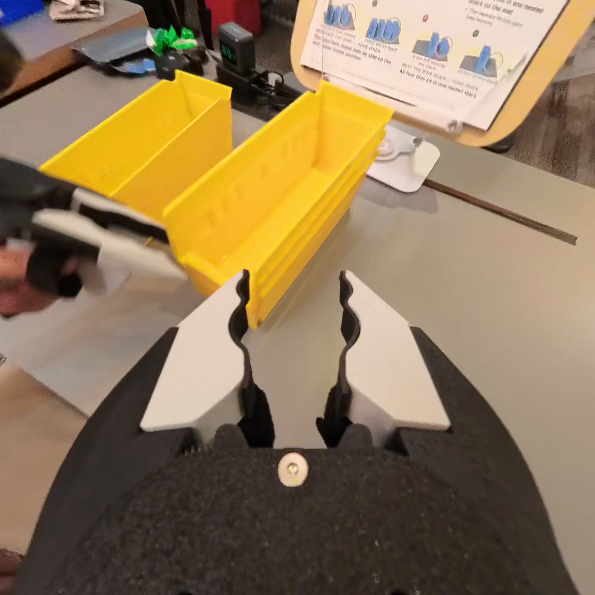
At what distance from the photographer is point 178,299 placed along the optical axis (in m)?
0.350

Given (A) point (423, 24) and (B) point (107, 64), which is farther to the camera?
(B) point (107, 64)

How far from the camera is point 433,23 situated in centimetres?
31.3

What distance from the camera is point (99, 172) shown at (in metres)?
0.356

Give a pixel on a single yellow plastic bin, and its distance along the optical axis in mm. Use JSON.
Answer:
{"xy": [145, 141], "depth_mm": 399}

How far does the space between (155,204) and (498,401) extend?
0.530 metres

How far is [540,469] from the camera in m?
0.285

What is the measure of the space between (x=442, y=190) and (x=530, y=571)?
55.4 cm

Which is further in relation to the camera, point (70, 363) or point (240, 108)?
point (240, 108)

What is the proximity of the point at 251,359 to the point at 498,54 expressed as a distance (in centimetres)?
48.6

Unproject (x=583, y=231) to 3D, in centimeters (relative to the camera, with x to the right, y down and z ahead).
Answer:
(51.1, -11.8, 44.6)

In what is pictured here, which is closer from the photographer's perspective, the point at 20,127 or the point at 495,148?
the point at 20,127

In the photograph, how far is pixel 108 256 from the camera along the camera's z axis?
0.603ft

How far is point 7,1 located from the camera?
57.0 centimetres

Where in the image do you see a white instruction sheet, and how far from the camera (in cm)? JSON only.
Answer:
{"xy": [428, 55], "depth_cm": 32.6}

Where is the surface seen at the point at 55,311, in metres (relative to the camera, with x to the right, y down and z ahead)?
(-0.322, 0.019, 0.332)

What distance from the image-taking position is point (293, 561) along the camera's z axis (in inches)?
1.54

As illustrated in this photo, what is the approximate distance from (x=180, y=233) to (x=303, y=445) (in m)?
0.262

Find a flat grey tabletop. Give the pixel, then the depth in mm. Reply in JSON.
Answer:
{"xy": [450, 289], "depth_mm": 381}

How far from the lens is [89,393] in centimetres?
29.4
